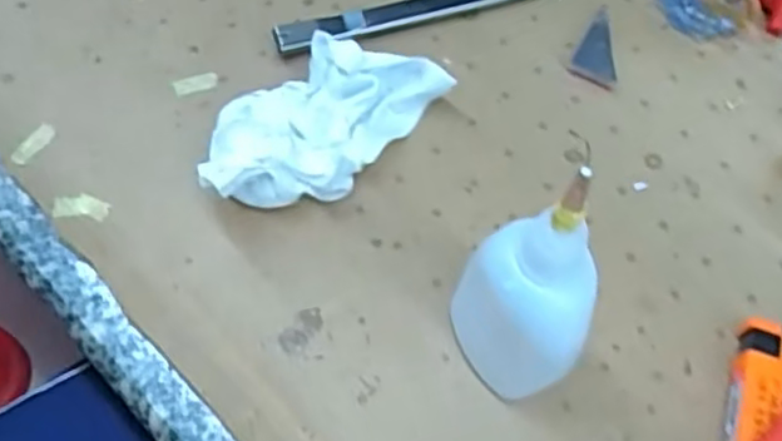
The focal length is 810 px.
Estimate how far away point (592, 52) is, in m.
0.338
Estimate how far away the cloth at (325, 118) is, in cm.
29.8
